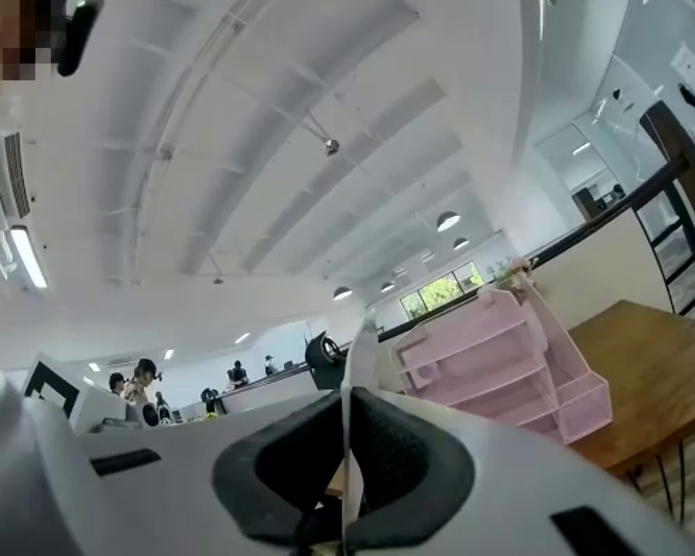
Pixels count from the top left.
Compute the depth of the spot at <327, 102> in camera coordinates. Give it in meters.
2.052 m.
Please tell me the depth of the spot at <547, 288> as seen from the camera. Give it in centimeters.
57.5 cm.
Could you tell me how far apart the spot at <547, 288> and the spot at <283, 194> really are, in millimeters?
3672 mm.
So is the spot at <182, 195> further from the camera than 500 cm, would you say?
Nope.
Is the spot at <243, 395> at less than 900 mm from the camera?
Nope.
